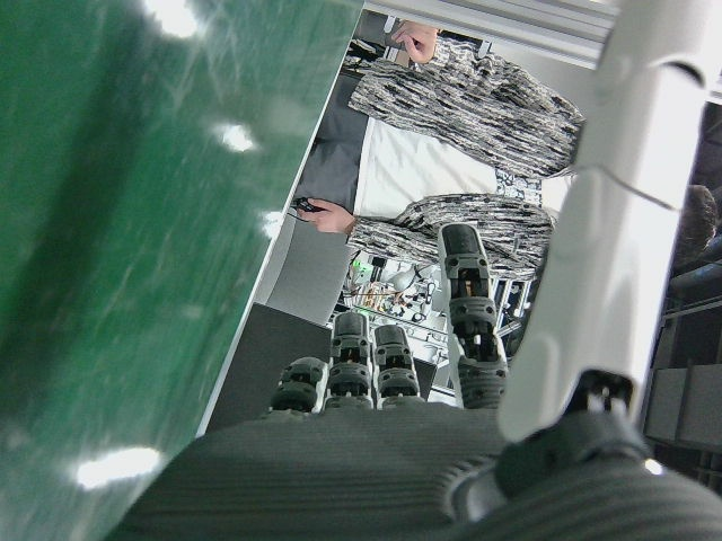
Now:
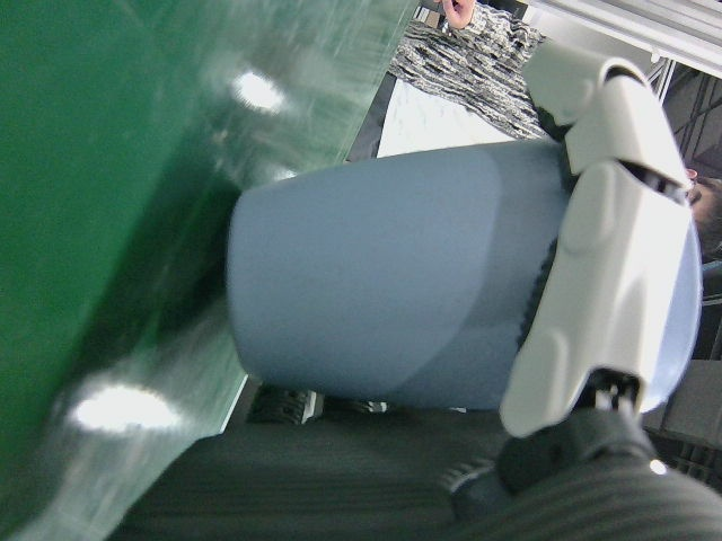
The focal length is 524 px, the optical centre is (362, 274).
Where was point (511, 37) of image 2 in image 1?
[476, 66]
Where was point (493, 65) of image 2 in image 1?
[461, 96]
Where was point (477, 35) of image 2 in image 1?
[442, 67]
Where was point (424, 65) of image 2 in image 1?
[395, 102]
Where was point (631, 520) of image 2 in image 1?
on the gripper
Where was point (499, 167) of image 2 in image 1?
moved
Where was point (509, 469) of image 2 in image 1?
on the gripper
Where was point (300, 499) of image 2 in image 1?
on the gripper
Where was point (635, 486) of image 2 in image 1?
on the gripper
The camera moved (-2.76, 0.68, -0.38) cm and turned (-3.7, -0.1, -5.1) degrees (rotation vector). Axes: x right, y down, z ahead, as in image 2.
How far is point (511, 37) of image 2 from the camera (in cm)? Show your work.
Same point in image 1: (476, 66)
Lens distortion: small
Without the rotation = (476, 66) rotated by (3.7, 0.1, 5.1) degrees = (500, 37)
Disparity in x = 500 - 511 = -11 px
Pixels from centre = 500 - 362 = 138 px
Depth = (focal length × move right - pixels from centre × move ahead) / disparity = (524 × (-2.76) - 138 × (-0.38)) / (-11) = (-1446.24 - (-52.44)) / (-11) = -1393.8 / (-11) = 126.7 cm
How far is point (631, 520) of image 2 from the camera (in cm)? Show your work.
Same point in image 1: it moves with the camera, so can't triangulate
Depth by eye ≈ 6.7 cm
